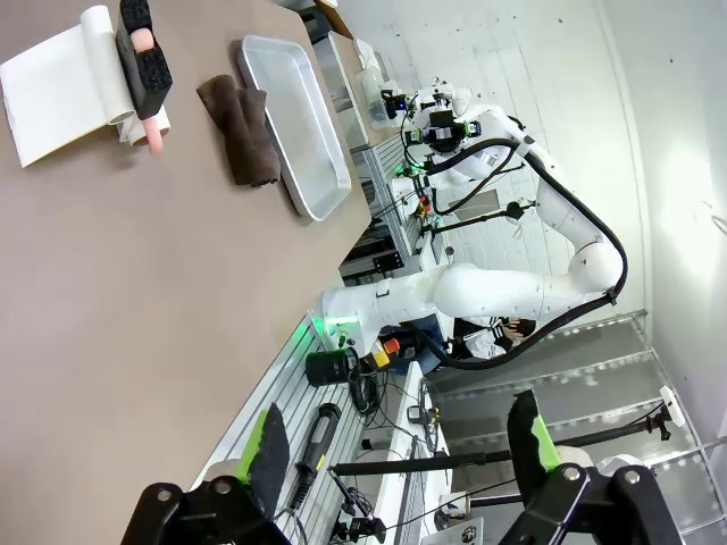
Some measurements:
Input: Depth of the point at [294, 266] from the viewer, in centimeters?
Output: roughly 66.5cm
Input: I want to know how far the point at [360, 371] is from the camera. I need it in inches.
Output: roughly 42.0in
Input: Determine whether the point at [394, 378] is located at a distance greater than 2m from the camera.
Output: no
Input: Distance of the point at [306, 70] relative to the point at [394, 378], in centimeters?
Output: roughly 90.0cm
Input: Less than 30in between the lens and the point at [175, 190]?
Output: yes
